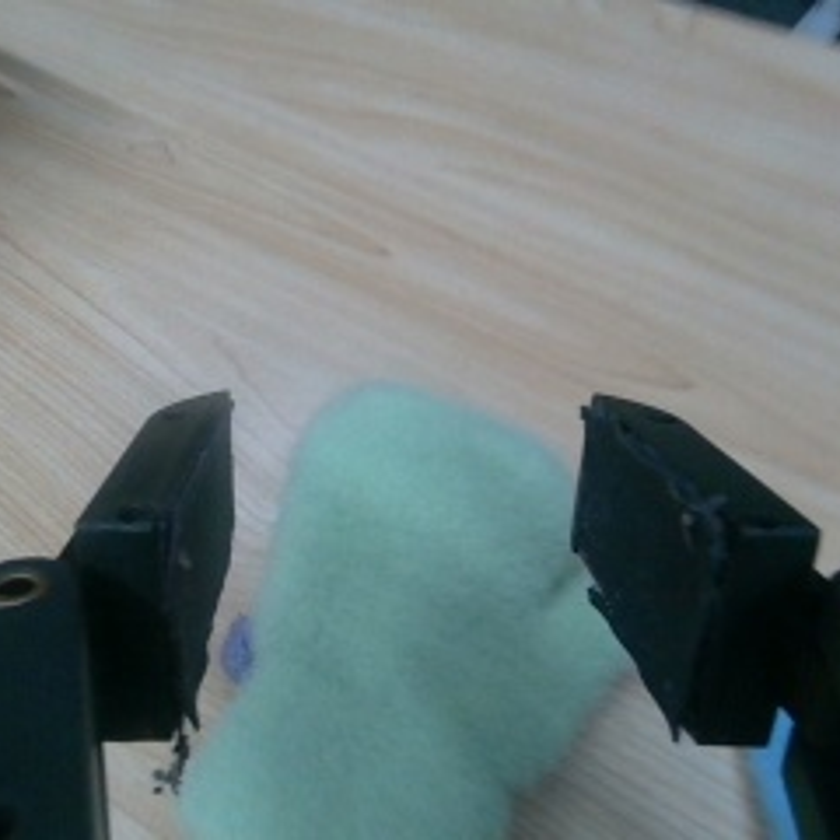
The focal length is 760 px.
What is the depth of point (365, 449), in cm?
17.7
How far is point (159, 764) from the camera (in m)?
0.164
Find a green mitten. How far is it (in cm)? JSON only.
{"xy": [439, 652], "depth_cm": 15.4}
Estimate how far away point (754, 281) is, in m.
0.230
